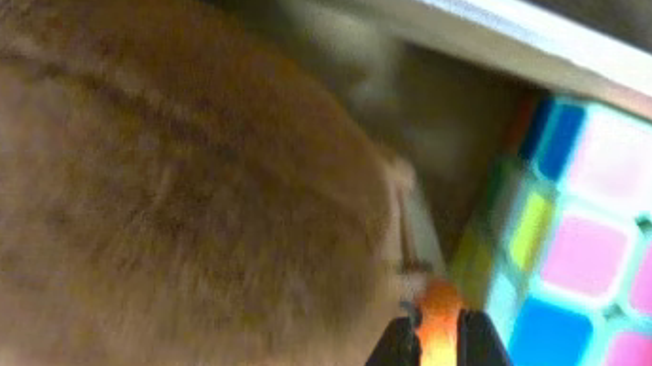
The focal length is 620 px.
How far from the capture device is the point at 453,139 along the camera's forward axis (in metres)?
0.170

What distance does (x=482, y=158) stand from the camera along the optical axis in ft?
0.560

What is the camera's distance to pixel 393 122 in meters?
0.170

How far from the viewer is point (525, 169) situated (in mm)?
156

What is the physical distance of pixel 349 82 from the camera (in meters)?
0.168

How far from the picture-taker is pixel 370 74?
0.550ft

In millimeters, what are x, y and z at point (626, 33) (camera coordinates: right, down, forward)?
(86, -42, 162)

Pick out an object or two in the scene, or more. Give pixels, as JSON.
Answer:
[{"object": "brown plush toy", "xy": [86, 203]}, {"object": "pastel puzzle cube", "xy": [635, 279]}]

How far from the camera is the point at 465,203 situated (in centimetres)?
17.4

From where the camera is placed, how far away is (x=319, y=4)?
165mm
